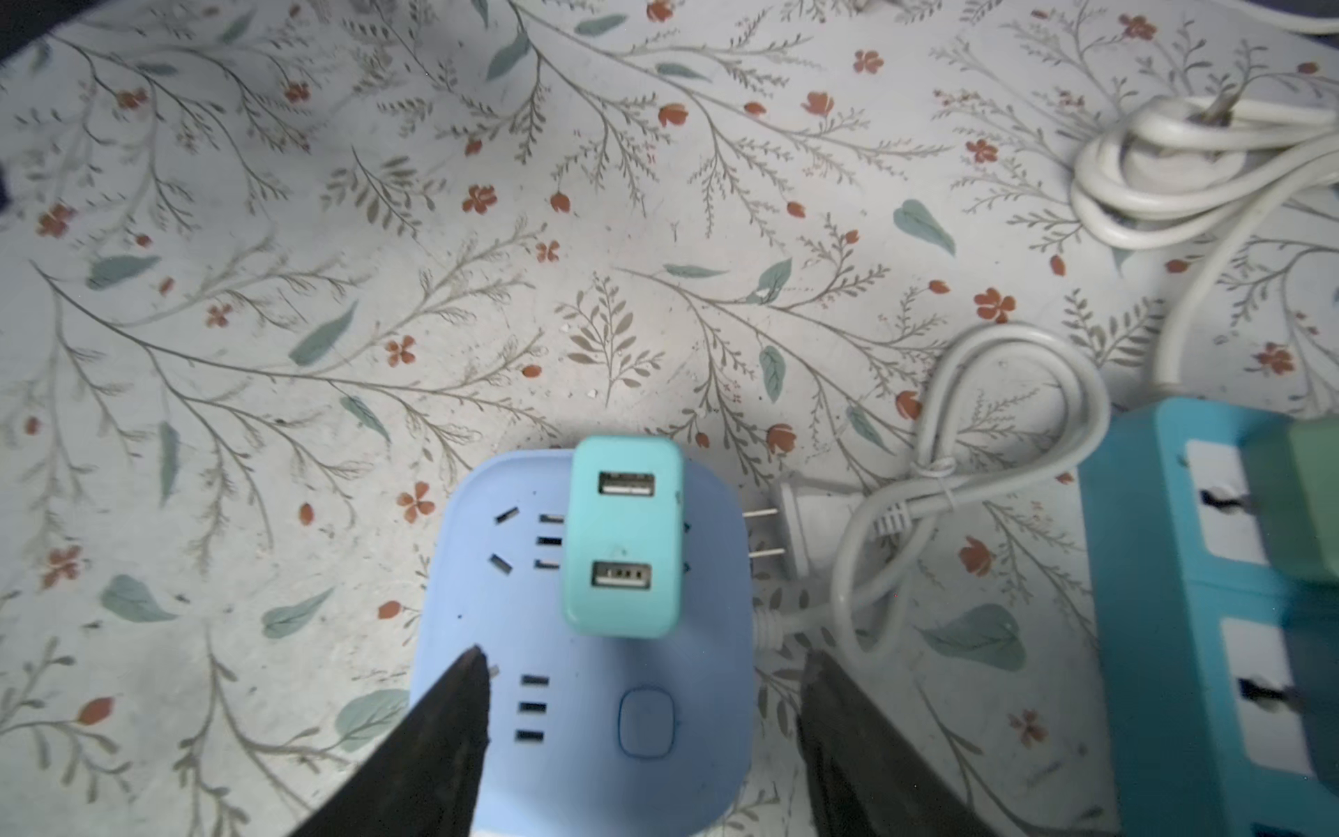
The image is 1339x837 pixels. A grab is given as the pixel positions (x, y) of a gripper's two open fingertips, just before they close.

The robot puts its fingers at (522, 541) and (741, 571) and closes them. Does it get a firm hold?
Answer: Yes

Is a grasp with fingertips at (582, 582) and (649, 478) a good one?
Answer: No

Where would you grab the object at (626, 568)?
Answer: [[545, 537], [716, 541]]

